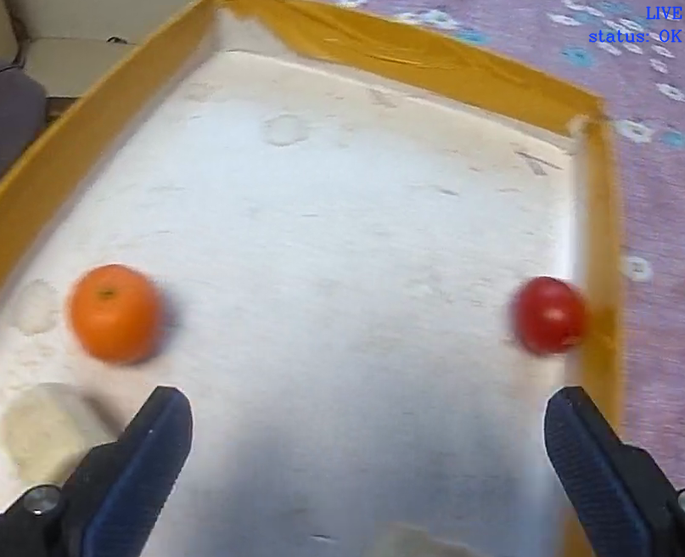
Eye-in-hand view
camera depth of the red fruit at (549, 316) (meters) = 0.182
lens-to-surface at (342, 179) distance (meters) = 0.241
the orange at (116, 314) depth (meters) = 0.162
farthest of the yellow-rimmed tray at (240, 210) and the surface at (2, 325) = yellow-rimmed tray at (240, 210)
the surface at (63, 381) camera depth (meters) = 0.171
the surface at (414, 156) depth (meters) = 0.254
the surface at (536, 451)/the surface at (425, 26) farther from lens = surface at (425, 26)
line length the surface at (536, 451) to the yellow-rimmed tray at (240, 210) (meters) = 0.156
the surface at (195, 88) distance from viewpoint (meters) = 0.266
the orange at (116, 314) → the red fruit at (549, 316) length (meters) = 0.153
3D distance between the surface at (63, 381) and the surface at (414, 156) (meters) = 0.190
